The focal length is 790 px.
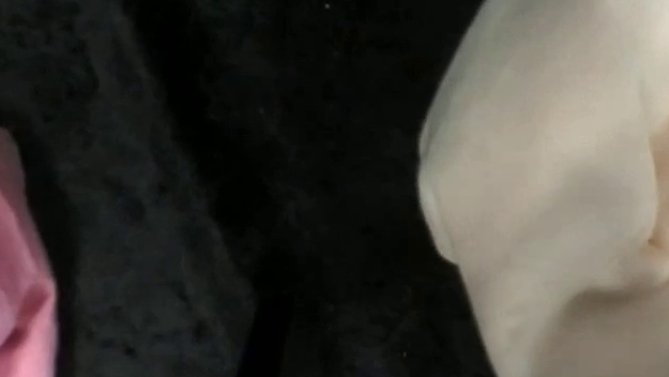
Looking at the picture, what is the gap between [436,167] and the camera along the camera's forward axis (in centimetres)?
16.4

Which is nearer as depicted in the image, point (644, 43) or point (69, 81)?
point (644, 43)

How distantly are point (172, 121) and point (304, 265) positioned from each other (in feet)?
0.171

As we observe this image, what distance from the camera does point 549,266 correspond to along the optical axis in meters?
0.155

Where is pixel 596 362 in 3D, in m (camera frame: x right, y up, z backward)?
(0.053, -0.035, -0.157)

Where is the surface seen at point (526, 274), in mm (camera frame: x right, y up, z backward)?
(38, -17, -155)

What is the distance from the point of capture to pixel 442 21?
202 mm

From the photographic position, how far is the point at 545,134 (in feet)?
0.496

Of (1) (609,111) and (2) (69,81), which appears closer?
(1) (609,111)

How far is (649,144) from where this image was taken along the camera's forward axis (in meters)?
0.171

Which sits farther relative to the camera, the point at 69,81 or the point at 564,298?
the point at 69,81

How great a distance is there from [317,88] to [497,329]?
0.266 ft

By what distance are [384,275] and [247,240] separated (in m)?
0.039

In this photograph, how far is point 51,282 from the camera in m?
0.202

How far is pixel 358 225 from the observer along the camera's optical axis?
21.4 cm

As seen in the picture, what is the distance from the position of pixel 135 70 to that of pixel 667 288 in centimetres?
13.7

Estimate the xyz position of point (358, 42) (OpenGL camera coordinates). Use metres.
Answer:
(0.006, 0.037, -0.203)

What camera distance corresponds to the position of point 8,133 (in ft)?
0.675

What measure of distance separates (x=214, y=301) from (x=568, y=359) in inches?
3.96

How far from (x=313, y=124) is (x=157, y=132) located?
0.133 ft

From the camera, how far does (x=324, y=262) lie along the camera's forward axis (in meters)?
0.216
